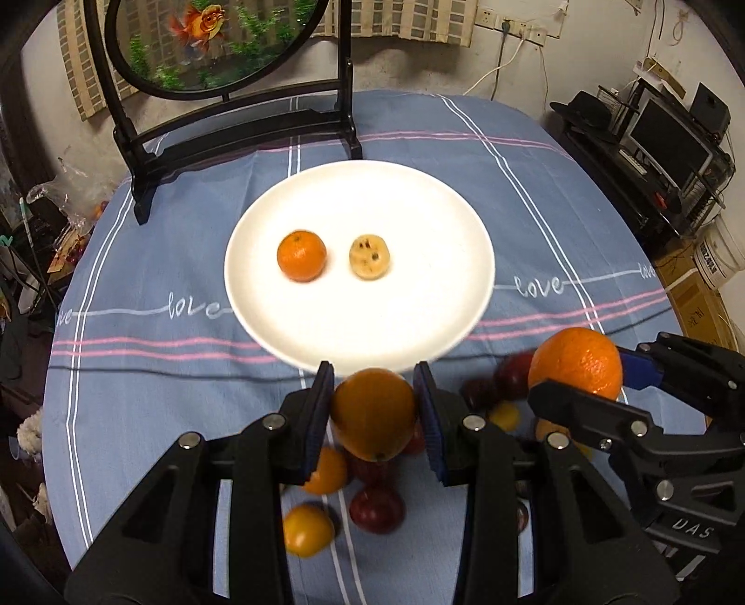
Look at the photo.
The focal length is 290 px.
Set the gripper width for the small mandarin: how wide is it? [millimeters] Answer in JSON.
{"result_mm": 44}
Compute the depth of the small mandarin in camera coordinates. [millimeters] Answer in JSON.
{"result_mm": 238}
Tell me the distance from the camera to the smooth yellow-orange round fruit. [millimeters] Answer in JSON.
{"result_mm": 95}
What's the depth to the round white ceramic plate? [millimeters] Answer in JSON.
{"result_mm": 243}
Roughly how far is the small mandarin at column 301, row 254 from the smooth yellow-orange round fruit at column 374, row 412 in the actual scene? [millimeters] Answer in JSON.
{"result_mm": 173}
